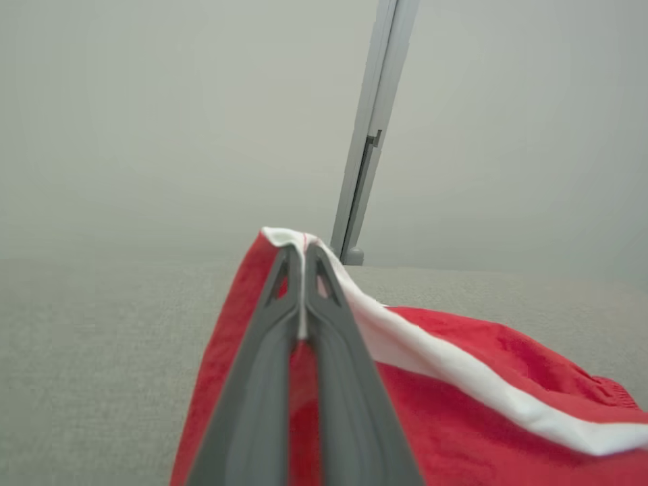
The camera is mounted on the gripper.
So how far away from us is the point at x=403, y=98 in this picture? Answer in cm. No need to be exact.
About 62cm.
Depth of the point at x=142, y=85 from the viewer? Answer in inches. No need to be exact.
About 20in.
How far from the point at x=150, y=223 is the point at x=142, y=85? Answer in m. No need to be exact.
About 0.24m.
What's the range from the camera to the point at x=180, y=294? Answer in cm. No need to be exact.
About 32cm.
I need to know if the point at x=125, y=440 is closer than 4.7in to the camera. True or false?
False.
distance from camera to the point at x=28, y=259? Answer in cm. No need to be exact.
About 34cm.
